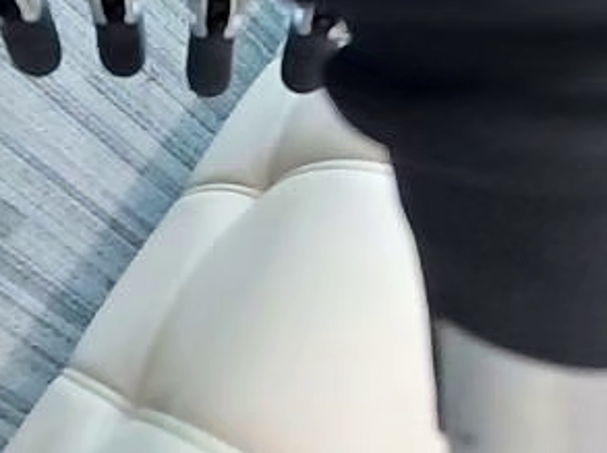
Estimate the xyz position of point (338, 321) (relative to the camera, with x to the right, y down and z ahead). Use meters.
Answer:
(0.016, 0.047, 0.326)

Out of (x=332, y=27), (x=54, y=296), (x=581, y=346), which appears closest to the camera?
(x=581, y=346)

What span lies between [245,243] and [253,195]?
5.7cm

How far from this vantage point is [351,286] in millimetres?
334

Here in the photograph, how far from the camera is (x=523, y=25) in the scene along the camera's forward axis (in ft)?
0.150

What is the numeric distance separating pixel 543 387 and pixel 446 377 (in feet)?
0.046

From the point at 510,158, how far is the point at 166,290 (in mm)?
390

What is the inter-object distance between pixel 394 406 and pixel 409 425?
1.0 cm

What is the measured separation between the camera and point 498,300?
0.073m

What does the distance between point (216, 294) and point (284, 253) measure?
0.051 meters

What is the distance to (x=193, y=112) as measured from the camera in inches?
25.92

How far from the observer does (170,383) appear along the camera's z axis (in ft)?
1.134

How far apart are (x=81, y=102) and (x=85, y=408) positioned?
1.024ft

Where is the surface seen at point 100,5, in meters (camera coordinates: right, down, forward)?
(-0.056, -0.061, 0.161)

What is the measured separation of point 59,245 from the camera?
564 mm

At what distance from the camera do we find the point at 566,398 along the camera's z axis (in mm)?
87

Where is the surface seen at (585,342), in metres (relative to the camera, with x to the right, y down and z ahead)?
(0.032, 0.013, 0.081)

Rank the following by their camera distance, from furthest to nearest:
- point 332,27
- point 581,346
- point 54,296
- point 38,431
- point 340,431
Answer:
1. point 54,296
2. point 38,431
3. point 340,431
4. point 332,27
5. point 581,346

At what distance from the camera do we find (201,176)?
1.715 ft

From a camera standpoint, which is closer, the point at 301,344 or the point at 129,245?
the point at 301,344

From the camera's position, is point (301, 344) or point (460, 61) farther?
point (301, 344)

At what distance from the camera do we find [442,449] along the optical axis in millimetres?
316

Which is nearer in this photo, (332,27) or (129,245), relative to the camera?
(332,27)
